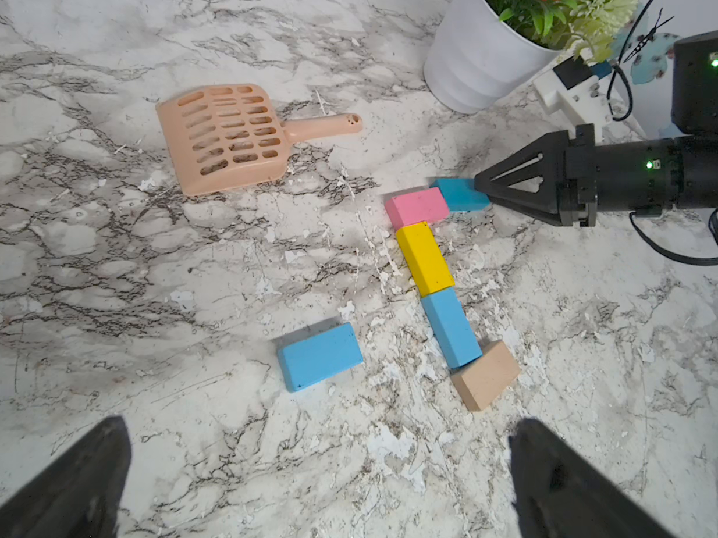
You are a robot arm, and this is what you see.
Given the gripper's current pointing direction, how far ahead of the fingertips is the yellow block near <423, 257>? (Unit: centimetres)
22.8

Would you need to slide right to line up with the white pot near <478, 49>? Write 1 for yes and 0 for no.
1

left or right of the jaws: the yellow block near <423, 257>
right

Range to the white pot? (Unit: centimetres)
40.8

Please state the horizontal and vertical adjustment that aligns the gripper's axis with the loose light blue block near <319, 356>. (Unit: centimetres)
0.2 right / 12.5 down

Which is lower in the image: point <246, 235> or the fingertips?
the fingertips

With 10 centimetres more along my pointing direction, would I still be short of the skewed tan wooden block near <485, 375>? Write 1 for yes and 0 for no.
1

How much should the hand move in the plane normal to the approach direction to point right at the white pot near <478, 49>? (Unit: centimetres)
16.8 right / 4.5 up

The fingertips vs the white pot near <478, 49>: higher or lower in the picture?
lower

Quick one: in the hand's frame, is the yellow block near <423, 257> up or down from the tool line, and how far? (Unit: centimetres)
10.2 down

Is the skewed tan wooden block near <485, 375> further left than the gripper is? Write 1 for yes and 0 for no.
0

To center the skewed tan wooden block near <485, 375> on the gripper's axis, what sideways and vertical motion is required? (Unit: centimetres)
13.7 right / 16.8 down

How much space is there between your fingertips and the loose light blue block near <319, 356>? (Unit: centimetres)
19.0

